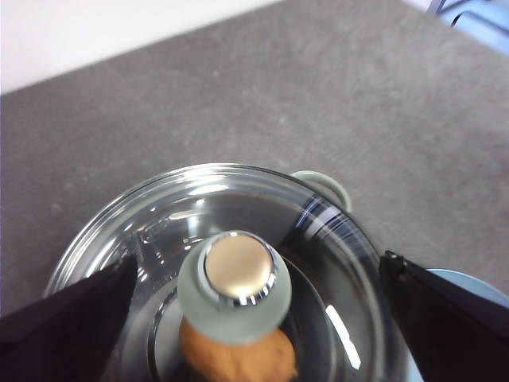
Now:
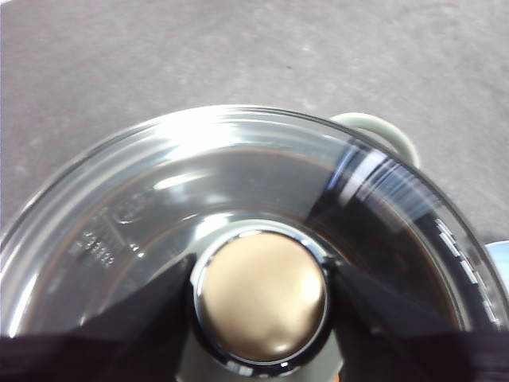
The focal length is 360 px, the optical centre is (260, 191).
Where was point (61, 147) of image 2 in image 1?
[88, 191]
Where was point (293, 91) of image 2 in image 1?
[271, 153]
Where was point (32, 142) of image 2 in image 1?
[65, 187]
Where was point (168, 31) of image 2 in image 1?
[175, 105]
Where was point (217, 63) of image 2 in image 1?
[213, 130]
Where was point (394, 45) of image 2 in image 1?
[350, 120]
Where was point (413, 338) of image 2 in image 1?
on the gripper
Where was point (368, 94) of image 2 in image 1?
[329, 156]
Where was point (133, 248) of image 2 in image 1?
[155, 252]
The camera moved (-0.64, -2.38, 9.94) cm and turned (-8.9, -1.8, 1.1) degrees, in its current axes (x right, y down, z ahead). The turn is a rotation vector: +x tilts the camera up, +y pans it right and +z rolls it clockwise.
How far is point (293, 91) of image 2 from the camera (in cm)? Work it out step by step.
Match in image 1: (271, 153)
Lens distortion: small
Without the rotation = (271, 153) rotated by (8.9, 1.8, -1.1) degrees = (282, 95)
Disparity in x = 282 - 293 = -11 px
Pixels from centre = 282 - 260 = 22 px
Depth = (focal length * move right - pixels from centre * move ahead) / disparity = (360 * (-0.64) - 22 * 9.94) / (-11) = (-230.4 - 218.68) / (-11) = -449.08 / (-11) = 40.8 cm
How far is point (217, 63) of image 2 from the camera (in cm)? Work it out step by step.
Match in image 1: (213, 130)
Lens distortion: small
Without the rotation = (213, 130) rotated by (8.9, 1.8, -1.1) degrees = (221, 72)
Disparity in y = 72 - 63 = 9 px, too small to triangulate
Depth ≈ 41.8 cm
